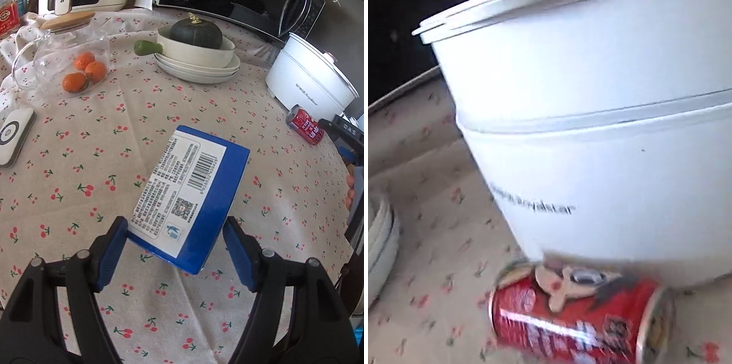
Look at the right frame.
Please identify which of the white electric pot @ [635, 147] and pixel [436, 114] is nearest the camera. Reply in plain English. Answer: Out of the white electric pot @ [635, 147] and pixel [436, 114], closest to the camera is the white electric pot @ [635, 147].
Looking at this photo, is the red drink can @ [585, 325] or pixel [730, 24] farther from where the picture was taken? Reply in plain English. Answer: In terms of distance to the camera, between the red drink can @ [585, 325] and pixel [730, 24] the larger belongs to the red drink can @ [585, 325].
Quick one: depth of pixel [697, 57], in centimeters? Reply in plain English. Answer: Pixel [697, 57] appears at a camera distance of 13.5 centimeters.
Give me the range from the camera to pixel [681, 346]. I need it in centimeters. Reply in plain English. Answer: The distance between the lens and pixel [681, 346] is 17.3 centimeters.
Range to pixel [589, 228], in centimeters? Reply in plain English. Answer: The distance between the lens and pixel [589, 228] is 18.8 centimeters.
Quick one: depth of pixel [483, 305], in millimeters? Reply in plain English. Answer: From the lens, pixel [483, 305] is about 248 millimeters away.
